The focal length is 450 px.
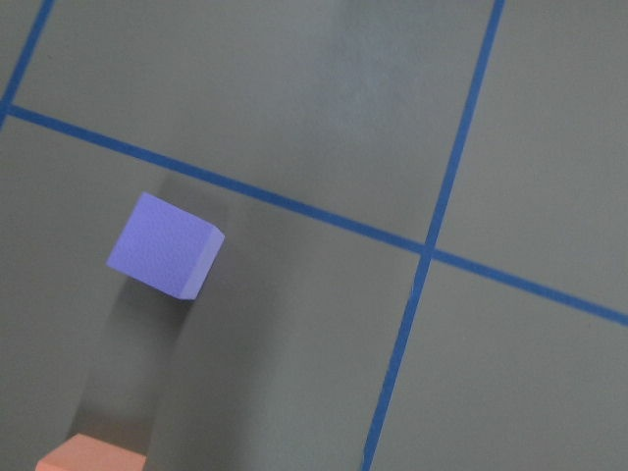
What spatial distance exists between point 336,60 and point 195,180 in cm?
16.8

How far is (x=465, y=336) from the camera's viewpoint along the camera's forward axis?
0.402 meters

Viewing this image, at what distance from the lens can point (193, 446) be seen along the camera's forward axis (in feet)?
1.250

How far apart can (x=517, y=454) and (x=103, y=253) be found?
0.401 meters

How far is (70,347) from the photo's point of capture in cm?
38.2

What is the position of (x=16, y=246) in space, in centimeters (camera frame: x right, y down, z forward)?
(-25.6, 1.1, 38.7)

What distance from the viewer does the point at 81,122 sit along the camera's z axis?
1.308ft

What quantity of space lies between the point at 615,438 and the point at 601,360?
0.069 metres

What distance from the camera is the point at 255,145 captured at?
1.331 feet

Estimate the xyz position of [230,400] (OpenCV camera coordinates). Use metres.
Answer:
(-0.072, 0.143, 0.386)

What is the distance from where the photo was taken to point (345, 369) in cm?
39.4

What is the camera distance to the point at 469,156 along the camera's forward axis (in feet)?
1.362

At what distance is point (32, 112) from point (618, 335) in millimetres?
560

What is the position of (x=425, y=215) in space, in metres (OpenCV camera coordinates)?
(0.100, -0.017, 0.409)

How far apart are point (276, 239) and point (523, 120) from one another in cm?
25.5

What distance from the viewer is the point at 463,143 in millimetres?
416

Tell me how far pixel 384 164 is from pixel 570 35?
0.220 meters

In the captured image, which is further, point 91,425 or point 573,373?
point 573,373

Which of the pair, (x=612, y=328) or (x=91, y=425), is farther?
(x=612, y=328)

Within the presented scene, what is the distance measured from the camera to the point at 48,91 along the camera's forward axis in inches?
15.70
